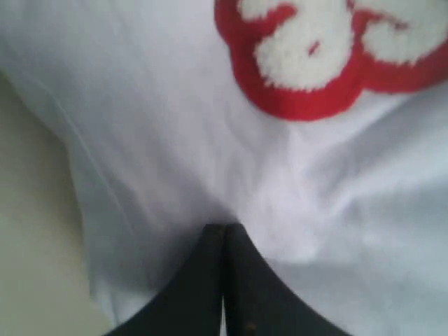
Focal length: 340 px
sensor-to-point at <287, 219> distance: 5.0 inches
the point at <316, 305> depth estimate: 5.3 inches
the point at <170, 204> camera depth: 4.9 inches
